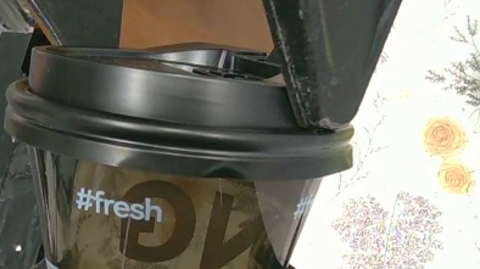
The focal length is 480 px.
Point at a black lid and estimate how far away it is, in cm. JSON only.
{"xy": [202, 111], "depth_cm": 8.7}
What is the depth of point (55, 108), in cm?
9.3
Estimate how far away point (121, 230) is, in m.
0.100
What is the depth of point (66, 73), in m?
0.093
